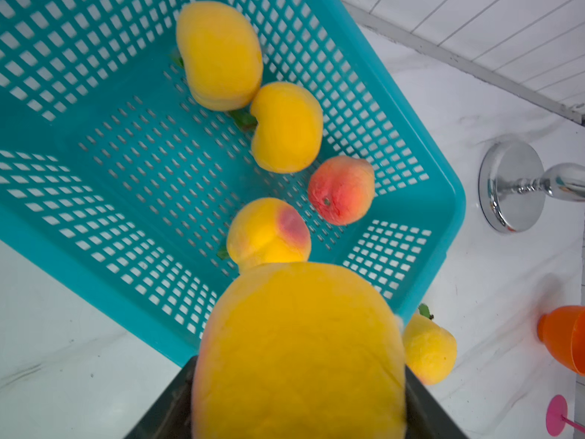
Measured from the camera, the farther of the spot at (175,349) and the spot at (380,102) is the spot at (380,102).
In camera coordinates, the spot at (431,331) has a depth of 294 mm.
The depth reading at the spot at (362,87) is 230 mm.
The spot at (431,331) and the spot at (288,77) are 312 mm apart.
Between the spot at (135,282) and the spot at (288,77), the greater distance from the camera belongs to the spot at (288,77).
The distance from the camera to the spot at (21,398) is 210 mm.
